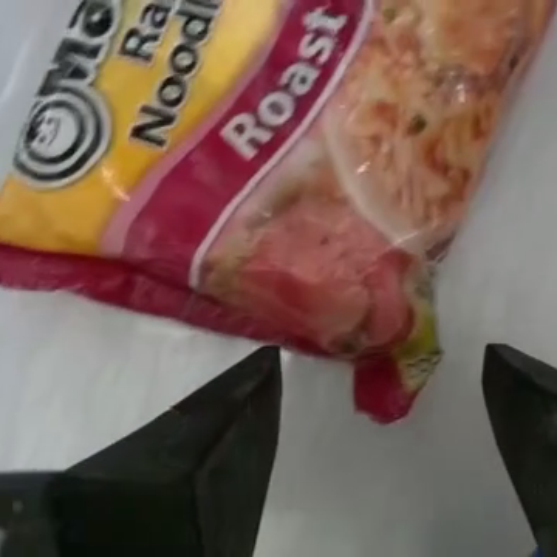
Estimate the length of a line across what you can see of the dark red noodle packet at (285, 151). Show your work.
True span: about 9.2 cm
Endpoints: (47, 73), (466, 210)
Apparent span = sqrt((466 - 47)^2 + (210 - 73)^2) = 441 px
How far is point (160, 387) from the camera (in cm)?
12.9
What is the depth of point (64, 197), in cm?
10.0
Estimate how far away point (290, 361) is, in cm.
12.8
